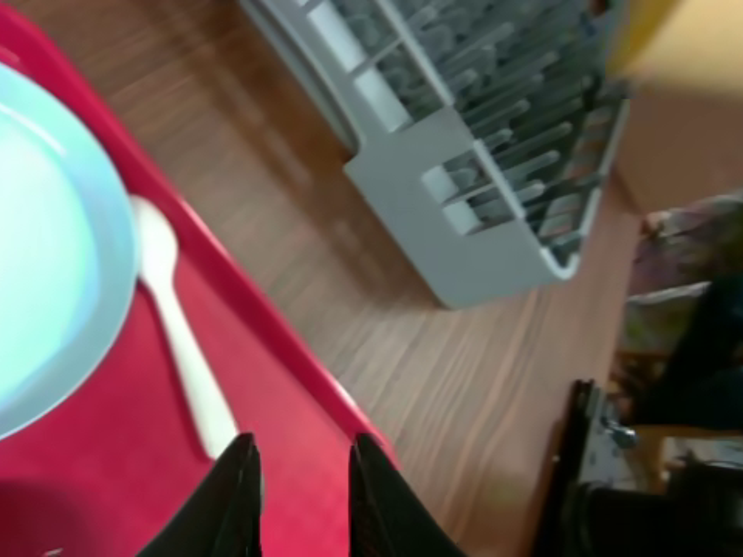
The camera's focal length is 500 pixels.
**Question:** How far ahead of your fingertips is the white spoon at pixel (x=177, y=334), counting only the way the gripper faces? Use centimetres. Tell me briefly.
**Answer:** 16.5 centimeters along the approach axis.

**Question:** In this wrist-cam shot, is the white spoon at pixel (x=177, y=334) right of the fingers?
**Answer:** no

